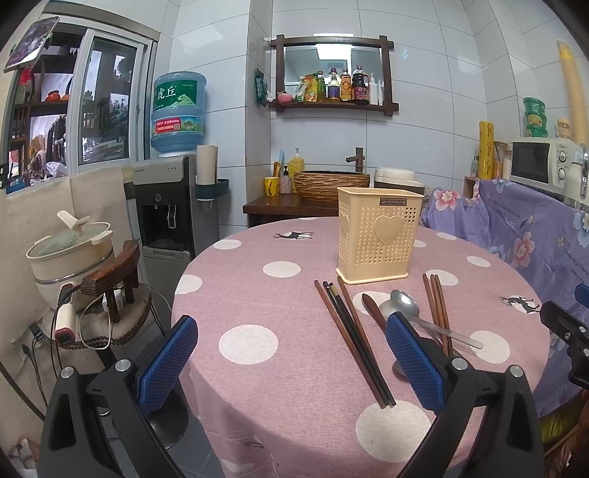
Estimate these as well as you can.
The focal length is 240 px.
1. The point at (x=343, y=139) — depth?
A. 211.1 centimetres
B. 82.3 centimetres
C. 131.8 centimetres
C. 131.8 centimetres
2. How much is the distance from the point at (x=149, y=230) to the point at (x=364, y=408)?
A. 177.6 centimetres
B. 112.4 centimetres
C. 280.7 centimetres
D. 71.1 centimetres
B. 112.4 centimetres
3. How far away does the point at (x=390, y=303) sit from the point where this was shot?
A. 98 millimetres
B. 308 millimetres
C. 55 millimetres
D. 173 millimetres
B. 308 millimetres
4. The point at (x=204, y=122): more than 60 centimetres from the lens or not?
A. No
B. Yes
B. Yes
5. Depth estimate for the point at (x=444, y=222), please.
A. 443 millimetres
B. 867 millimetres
B. 867 millimetres
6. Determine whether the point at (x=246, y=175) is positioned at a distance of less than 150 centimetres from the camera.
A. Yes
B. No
A. Yes
